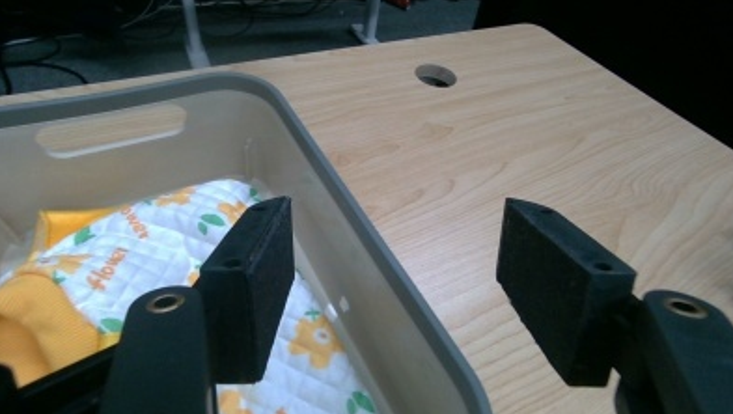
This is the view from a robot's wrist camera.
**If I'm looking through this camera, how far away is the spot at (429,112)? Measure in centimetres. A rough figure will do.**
42 centimetres

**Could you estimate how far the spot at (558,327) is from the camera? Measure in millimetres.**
79 millimetres

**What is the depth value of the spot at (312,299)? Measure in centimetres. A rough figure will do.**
23 centimetres

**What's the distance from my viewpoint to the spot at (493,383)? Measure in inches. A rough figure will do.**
10 inches

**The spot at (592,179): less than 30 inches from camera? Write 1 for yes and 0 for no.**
1

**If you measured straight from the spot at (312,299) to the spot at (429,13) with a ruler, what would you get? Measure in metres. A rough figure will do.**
2.23 metres

